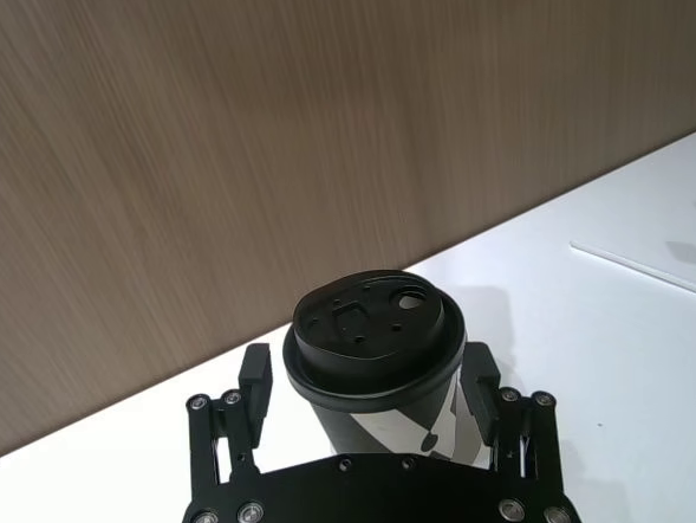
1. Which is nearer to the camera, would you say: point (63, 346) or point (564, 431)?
Point (564, 431)
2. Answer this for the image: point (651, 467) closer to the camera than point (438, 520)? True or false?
False
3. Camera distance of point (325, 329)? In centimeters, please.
19.0cm
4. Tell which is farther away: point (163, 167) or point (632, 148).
Point (632, 148)
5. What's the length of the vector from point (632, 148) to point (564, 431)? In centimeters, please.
42.4cm
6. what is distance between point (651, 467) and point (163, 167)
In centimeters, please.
34.3cm
